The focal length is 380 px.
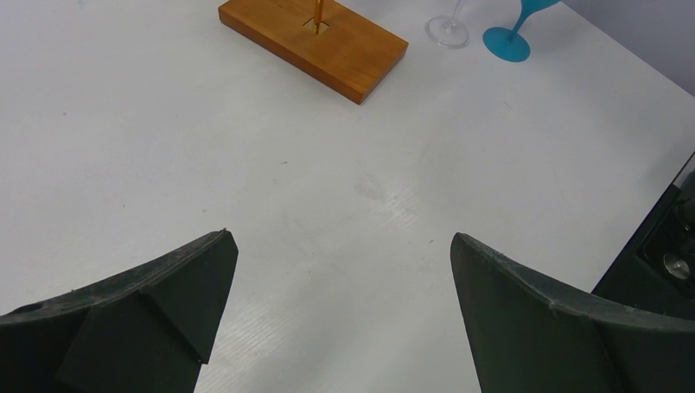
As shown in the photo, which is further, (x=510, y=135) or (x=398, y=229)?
(x=510, y=135)

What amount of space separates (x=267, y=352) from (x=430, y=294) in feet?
0.504

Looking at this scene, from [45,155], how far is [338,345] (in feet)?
1.055

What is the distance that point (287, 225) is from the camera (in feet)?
1.177

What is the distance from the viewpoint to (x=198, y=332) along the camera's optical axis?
11.6 centimetres

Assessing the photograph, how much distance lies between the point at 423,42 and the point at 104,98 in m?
0.401

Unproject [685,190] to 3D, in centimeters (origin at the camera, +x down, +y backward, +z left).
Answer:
(-0.8, -46.1, -42.7)

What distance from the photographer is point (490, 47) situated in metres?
0.544

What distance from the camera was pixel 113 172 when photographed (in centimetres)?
35.5

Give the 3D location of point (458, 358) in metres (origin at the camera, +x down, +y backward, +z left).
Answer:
(0.142, -0.326, -0.098)

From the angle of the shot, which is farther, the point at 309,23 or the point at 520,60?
the point at 520,60

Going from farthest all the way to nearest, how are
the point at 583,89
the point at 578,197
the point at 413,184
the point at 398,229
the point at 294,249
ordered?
the point at 583,89 → the point at 578,197 → the point at 413,184 → the point at 398,229 → the point at 294,249

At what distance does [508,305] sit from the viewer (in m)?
0.091

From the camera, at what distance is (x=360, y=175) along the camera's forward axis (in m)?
0.399

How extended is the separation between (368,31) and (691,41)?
1.745ft

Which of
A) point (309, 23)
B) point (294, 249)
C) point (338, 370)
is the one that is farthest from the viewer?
point (309, 23)

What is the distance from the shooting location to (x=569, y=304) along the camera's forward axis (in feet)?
0.245

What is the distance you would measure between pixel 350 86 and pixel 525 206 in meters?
0.241

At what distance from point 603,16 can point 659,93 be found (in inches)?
7.06

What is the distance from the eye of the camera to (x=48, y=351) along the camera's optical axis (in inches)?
2.41

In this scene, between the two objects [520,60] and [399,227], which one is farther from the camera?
[520,60]

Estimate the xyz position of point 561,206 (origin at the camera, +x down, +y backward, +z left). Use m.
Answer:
(0.011, -0.428, -0.248)

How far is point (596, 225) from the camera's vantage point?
423mm
